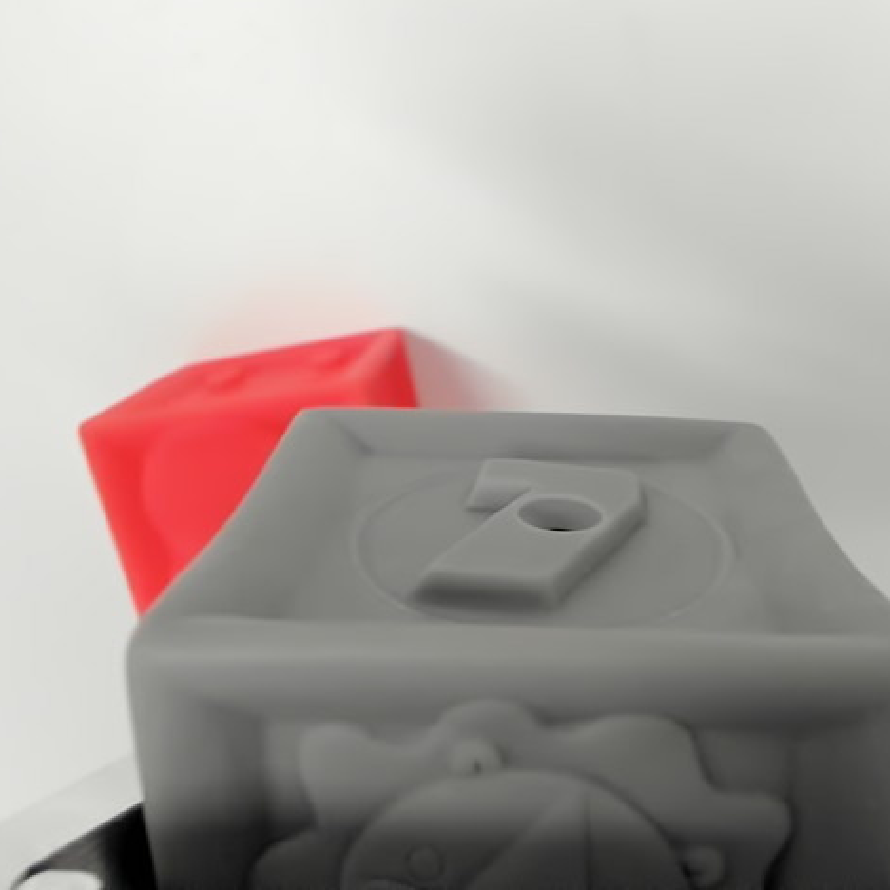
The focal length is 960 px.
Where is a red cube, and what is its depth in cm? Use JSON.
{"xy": [177, 451], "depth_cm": 18.4}
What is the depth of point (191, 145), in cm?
21.7
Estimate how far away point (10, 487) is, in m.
0.238
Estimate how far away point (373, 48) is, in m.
0.212
